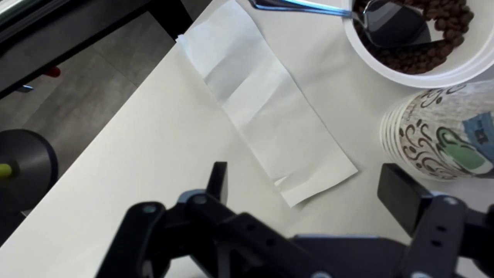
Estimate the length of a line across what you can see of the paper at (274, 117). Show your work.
Real span ≈ 23.0 cm
Endpoints: (206, 20), (324, 189)
Apparent span = √((324 − 206)² + (189 − 20)²) = 206 px
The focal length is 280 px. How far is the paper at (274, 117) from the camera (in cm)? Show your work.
Distance = focal length × real span ÷ apparent span = 280 × 23.0 ÷ 206 = 31.3 cm
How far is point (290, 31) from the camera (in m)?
0.32
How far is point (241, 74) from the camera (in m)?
0.31
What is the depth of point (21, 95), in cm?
126.9
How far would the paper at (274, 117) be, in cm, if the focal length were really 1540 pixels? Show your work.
Distance = focal length × real span ÷ apparent span = 1540 × 23.0 ÷ 206 = 171.9 cm
